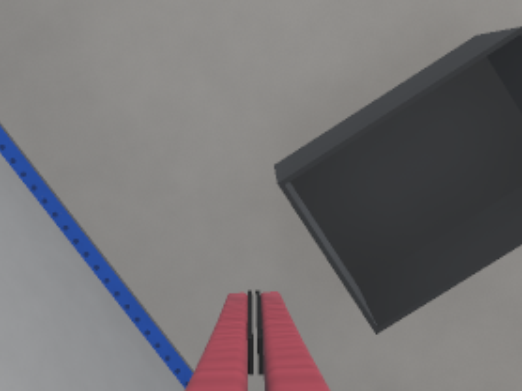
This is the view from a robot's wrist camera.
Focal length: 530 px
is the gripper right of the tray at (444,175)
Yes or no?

no

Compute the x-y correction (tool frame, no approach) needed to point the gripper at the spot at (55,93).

left: 95 millimetres / up: 54 millimetres

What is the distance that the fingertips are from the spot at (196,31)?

154 millimetres

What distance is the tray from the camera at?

257 millimetres

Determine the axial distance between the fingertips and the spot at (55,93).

128 millimetres

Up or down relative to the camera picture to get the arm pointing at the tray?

up

